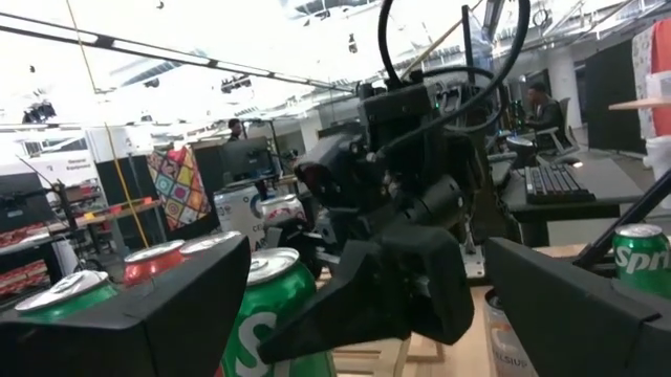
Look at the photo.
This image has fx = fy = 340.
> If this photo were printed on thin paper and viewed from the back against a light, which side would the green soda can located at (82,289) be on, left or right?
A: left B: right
B
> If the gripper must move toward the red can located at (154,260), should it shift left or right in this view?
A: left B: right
A
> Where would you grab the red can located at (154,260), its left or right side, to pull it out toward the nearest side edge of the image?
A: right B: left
B
